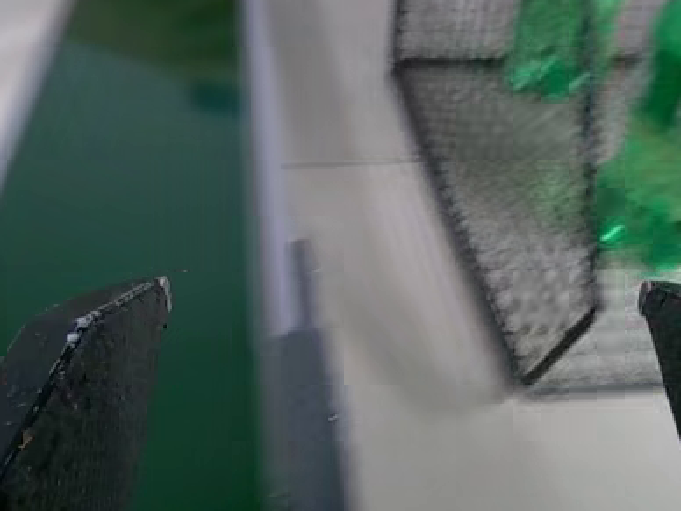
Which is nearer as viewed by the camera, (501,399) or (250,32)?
(501,399)

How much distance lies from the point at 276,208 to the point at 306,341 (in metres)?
0.06

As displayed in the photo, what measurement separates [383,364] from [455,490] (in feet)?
0.18

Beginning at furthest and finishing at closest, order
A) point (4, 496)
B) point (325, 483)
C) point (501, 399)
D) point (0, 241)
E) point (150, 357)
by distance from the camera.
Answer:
point (501, 399), point (0, 241), point (325, 483), point (150, 357), point (4, 496)

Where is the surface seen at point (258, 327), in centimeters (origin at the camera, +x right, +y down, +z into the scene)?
(-2.0, 1.8, 17.5)

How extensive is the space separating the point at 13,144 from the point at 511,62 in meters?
0.29

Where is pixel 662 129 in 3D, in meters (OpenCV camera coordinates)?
(0.126, -0.049, 0.268)

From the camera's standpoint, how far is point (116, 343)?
8.2cm

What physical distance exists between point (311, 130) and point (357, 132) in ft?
0.08

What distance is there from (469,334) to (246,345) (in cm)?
12.0

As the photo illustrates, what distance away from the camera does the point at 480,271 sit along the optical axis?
292mm

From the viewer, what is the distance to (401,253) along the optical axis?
300 mm

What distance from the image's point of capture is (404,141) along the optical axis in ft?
1.21

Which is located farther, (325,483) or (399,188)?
(399,188)

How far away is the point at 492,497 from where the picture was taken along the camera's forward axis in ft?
0.71

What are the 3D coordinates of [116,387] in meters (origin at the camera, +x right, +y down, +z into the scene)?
(-0.026, 0.015, 0.081)

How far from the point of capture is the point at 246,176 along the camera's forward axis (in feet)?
0.73

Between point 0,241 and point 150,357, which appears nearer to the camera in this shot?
point 150,357

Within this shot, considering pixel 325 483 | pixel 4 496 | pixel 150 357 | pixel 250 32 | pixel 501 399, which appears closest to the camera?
pixel 4 496

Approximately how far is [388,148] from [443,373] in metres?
0.15

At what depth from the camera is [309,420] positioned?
0.498 ft

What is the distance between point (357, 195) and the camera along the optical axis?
33.0 centimetres

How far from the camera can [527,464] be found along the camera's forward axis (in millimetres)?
225
